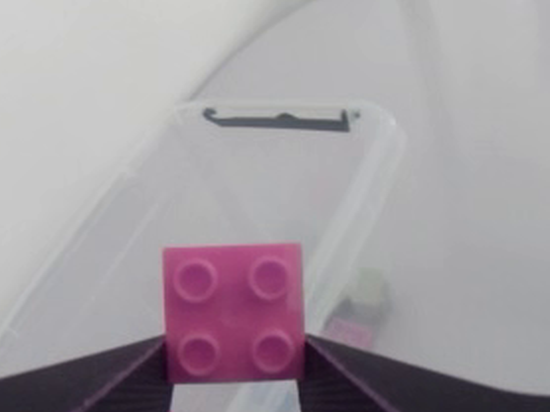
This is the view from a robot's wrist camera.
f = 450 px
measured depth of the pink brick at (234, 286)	9.7 cm
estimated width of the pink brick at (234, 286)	3.0 cm
